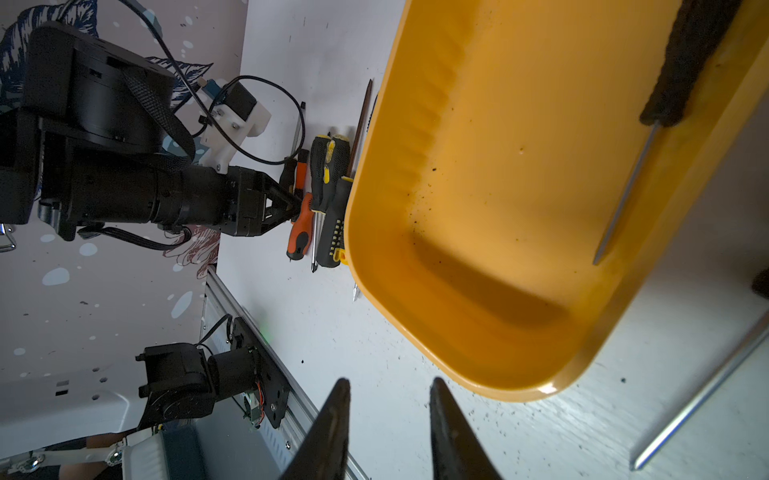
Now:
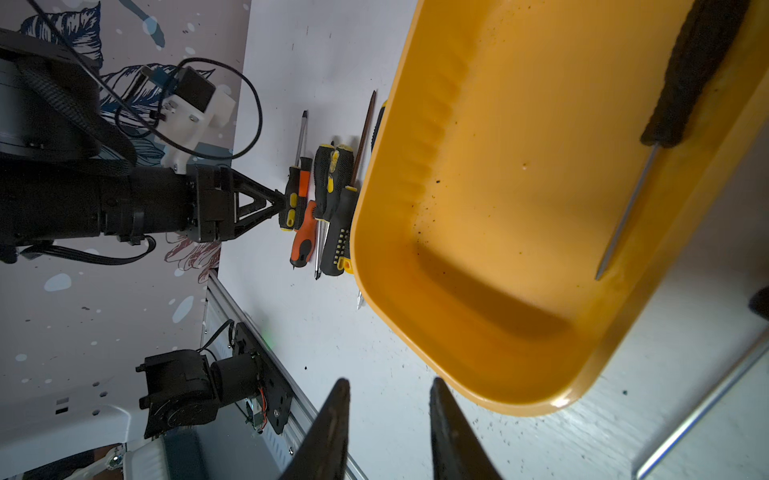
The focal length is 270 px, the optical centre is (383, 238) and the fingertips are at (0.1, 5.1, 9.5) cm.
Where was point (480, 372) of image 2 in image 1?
[476, 359]
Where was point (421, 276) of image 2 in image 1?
[416, 266]
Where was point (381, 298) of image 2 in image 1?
[377, 288]
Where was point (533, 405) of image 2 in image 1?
[527, 390]
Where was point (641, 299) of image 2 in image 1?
[636, 281]
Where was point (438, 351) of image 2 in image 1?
[433, 339]
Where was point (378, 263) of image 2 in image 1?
[373, 252]
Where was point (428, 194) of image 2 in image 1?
[424, 183]
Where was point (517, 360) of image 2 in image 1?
[513, 348]
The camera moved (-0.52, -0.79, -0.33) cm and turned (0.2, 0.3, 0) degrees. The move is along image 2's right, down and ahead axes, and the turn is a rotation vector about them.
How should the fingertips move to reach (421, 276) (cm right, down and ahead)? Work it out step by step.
Same point in image 1: (416, 266)
Lens distortion: small
Corrected for the turn = (416, 266) rotated by (-0.2, -0.3, 0) degrees = (415, 267)
Disparity in y = 267 - 276 = -9 px, too small to triangulate
Depth by eye ≈ 22.2 cm
Right of the camera ≈ 3.1 cm
Down from the camera ≈ 2.9 cm
From the fingertips = (right, down, depth) - fingertips = (3.1, 2.9, 22.2) - (0.1, 5.1, 9.5) = (3.0, -2.2, 12.7) cm
Between the fingers? no
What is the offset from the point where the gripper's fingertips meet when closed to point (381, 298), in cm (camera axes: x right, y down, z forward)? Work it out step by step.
Same point in image 1: (377, 288)
Lens distortion: small
Corrected for the turn = (377, 288) rotated by (-0.2, -0.3, 0) degrees = (376, 289)
Disparity in y = 289 - 298 = -9 px, too small to triangulate
Depth by eye ≈ 19.1 cm
Right of the camera ≈ -0.1 cm
Down from the camera ≈ 4.0 cm
From the fingertips = (right, down, depth) - fingertips = (-0.1, 4.0, 19.1) - (0.1, 5.1, 9.5) = (-0.2, -1.1, 9.6) cm
Between the fingers? no
